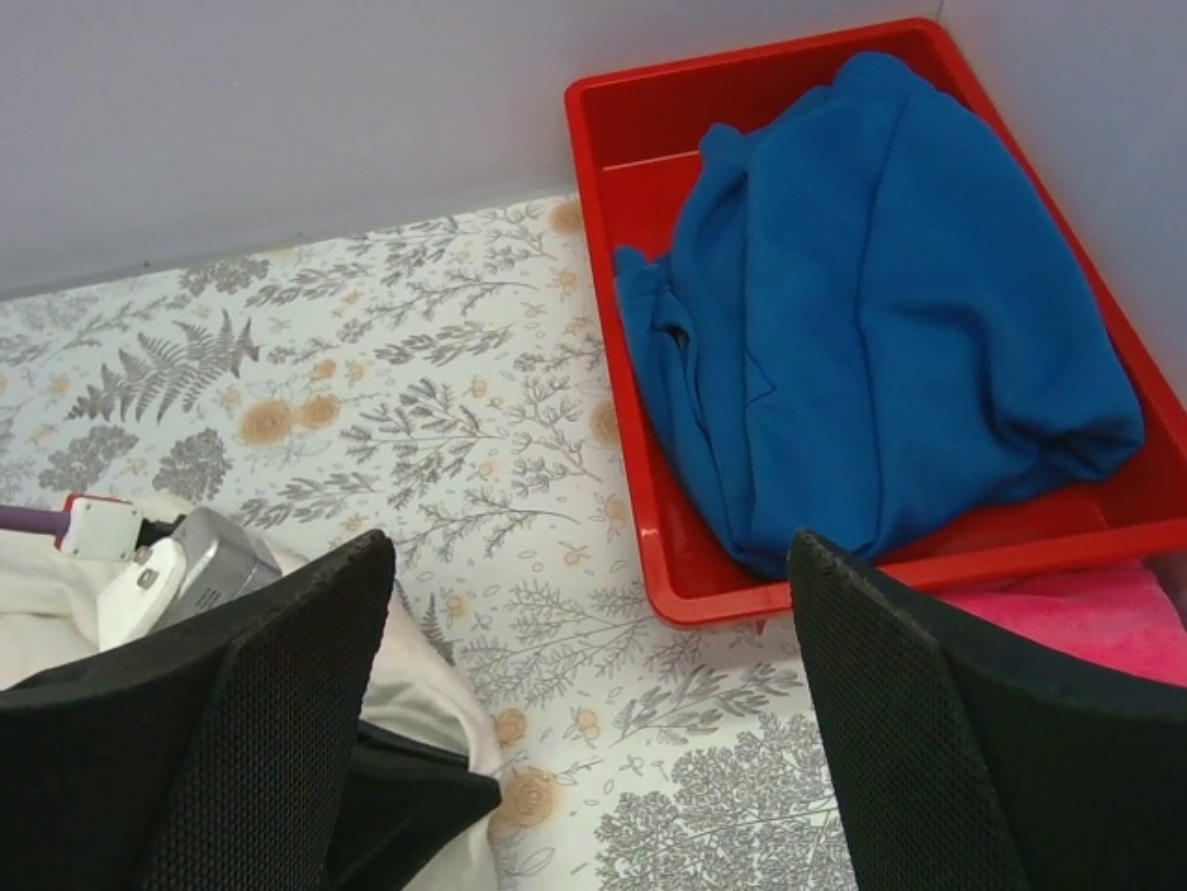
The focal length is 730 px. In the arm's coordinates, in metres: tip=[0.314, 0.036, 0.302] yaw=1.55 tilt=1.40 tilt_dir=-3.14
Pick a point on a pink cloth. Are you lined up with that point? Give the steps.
Pink cloth: at (1110, 617)
Going straight down, the gripper lands at: (659, 755)
Offset right in the image: about 0.235 m
Offset up in the image: about 0.058 m
Image right, in the arm's axes = (cos(yaw), sin(yaw)) = (cos(1.55), sin(1.55)) = (0.021, 1.000)
Image up, in the arm's axes = (-sin(yaw), cos(yaw)) = (-1.000, 0.021)
Move = offset right * image right + offset up * image up = 0.235 * (0.021, 1.000) + 0.058 * (-1.000, 0.021) = (-0.053, 0.236) m
Goal = tip + move = (0.314, 0.036) + (-0.053, 0.236) = (0.261, 0.272) m
Length of the move = sqrt((-0.053)^2 + 0.236^2) = 0.242 m
Lined up (within 0.02 m)? 0.242 >= 0.02, so no
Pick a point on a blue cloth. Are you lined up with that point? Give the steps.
Blue cloth: at (872, 351)
Going straight down, the gripper lands at: (659, 755)
Offset right in the image: about 0.132 m
Offset up in the image: about 0.199 m
Image right, in the arm's axes = (cos(yaw), sin(yaw)) = (cos(1.55), sin(1.55)) = (0.021, 1.000)
Image up, in the arm's axes = (-sin(yaw), cos(yaw)) = (-1.000, 0.021)
Move = offset right * image right + offset up * image up = 0.132 * (0.021, 1.000) + 0.199 * (-1.000, 0.021) = (-0.196, 0.136) m
Goal = tip + move = (0.314, 0.036) + (-0.196, 0.136) = (0.118, 0.172) m
Length of the move = sqrt((-0.196)^2 + 0.136^2) = 0.239 m
Lined up (within 0.02 m)? 0.239 >= 0.02, so no
